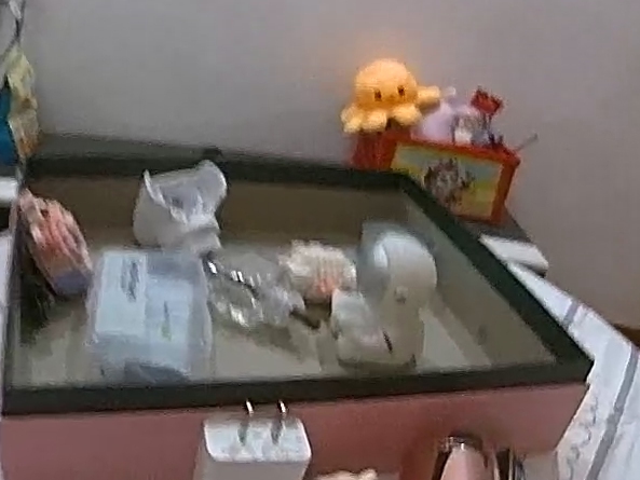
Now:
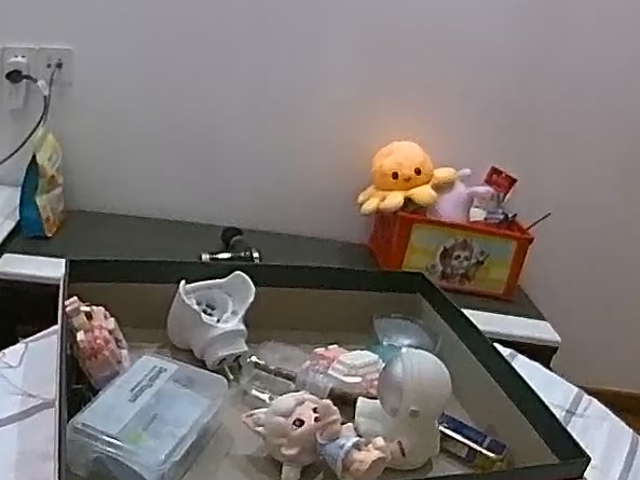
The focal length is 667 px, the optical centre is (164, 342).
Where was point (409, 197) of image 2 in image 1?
[392, 117]
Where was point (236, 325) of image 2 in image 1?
[208, 220]
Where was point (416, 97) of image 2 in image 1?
[399, 17]
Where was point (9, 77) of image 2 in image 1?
out of view
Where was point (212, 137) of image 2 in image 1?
[189, 57]
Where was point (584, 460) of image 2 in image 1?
[586, 362]
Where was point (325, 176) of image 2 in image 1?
[306, 96]
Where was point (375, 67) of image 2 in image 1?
out of view
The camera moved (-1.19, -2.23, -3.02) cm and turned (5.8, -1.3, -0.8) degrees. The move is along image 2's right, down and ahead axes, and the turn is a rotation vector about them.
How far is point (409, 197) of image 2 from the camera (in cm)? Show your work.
Same point in image 1: (392, 117)
Lens distortion: too large to triangulate
Depth by eye ≈ 127.4 cm
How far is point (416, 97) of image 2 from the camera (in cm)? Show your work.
Same point in image 1: (399, 17)
Lens distortion: too large to triangulate
Depth by eye ≈ 135.4 cm
